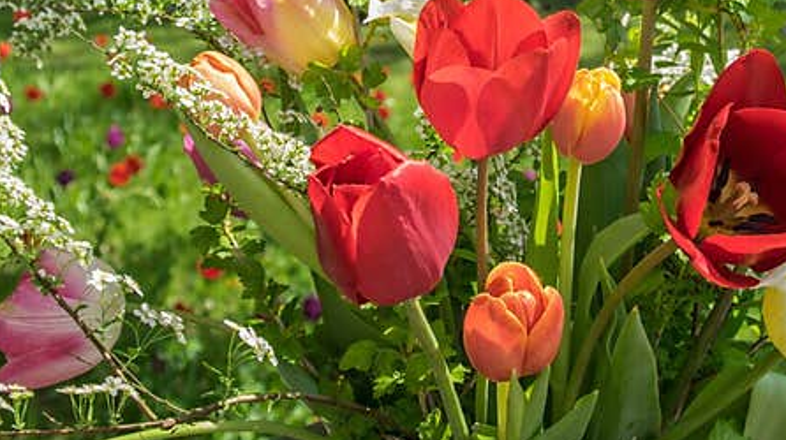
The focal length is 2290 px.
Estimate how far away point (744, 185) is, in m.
0.898
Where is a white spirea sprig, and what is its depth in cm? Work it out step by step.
Location: (207, 108)
Edges: (111, 41), (307, 176)
Size in the image = sqrt((307 - 111)^2 + (176 - 41)^2) = 238 px
Real size: about 9.2 cm
Distance = focal length * real size / size in the image = 2290 * 9.2 / 238 = 88.5 cm
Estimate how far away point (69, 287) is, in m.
1.000
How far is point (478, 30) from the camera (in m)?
0.876
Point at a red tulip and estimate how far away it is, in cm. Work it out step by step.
Location: (762, 182)
Edges: (735, 60), (779, 263)
Size in the image = sqrt((779 - 735)^2 + (263 - 60)^2) = 208 px
Real size: about 7.9 cm
Distance = focal length * real size / size in the image = 2290 * 7.9 / 208 = 87.0 cm
